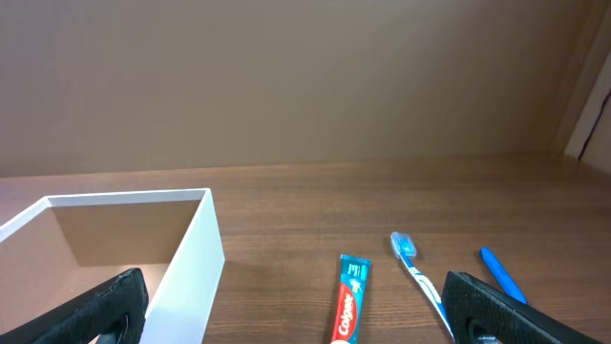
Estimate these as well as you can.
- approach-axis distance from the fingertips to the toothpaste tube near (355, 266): 20 centimeters
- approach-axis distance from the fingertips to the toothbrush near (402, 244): 23 centimeters
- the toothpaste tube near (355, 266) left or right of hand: Right
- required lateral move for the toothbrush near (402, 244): Right
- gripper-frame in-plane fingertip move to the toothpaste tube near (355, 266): Right: 6 centimeters, down: 17 centimeters
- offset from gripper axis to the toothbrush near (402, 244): Right: 12 centimeters, down: 17 centimeters
